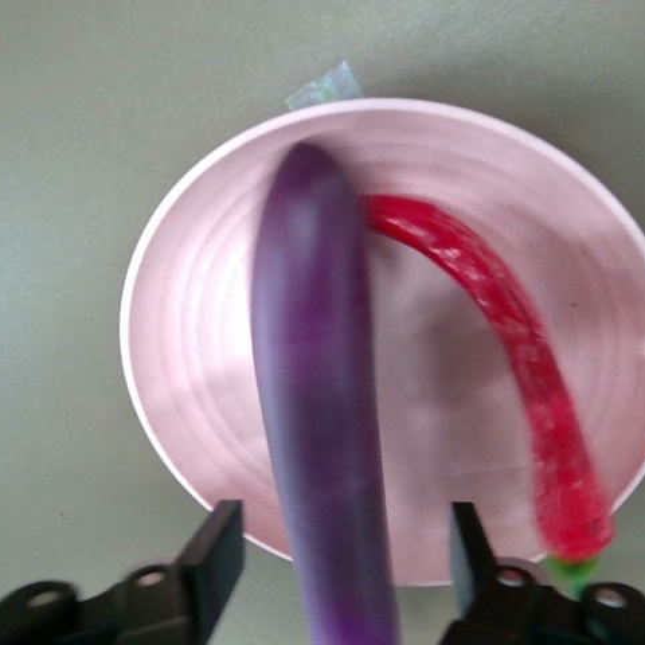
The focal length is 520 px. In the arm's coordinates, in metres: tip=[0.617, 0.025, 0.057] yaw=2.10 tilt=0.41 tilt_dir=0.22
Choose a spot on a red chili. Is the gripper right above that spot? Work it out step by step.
Red chili: pixel (573, 507)
Going straight down, the gripper lands at: (346, 525)
Offset right in the picture ≈ 0.074 m
Offset up in the picture ≈ -0.004 m
Picture right, in the arm's axes = (cos(yaw), sin(yaw)) = (cos(2.10), sin(2.10)) = (-0.505, 0.863)
Picture up, in the arm's axes = (-sin(yaw), cos(yaw)) = (-0.863, -0.505)
Move = offset right × picture right + offset up × picture up = 0.074 × (-0.505, 0.863) + (-0.004) × (-0.863, -0.505) = (-0.034, 0.066) m
New position = tip + move = (0.617, 0.025) + (-0.034, 0.066) = (0.583, 0.091) m
Length of the move = √((-0.034)² + 0.066²) = 0.074 m
Lined up (within 0.02 m)? 0.074 ≥ 0.02, so no
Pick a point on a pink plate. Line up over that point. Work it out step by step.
Pink plate: pixel (453, 429)
Going straight down, the gripper lands at: (346, 525)
Offset right in the picture ≈ 0.035 m
Offset up in the picture ≈ -0.006 m (measured parallel to the ground, though from here the point appears above the landing spot)
Picture right, in the arm's axes = (cos(yaw), sin(yaw)) = (cos(2.10), sin(2.10)) = (-0.505, 0.863)
Picture up, in the arm's axes = (-sin(yaw), cos(yaw)) = (-0.863, -0.505)
Move = offset right × picture right + offset up × picture up = 0.035 × (-0.505, 0.863) + (-0.006) × (-0.863, -0.505) = (-0.012, 0.033) m
New position = tip + move = (0.617, 0.025) + (-0.012, 0.033) = (0.605, 0.058) m
Length of the move = √((-0.012)² + 0.033²) = 0.035 m
Lined up before moving (within 0.02 m)? 0.035 ≥ 0.02, so no
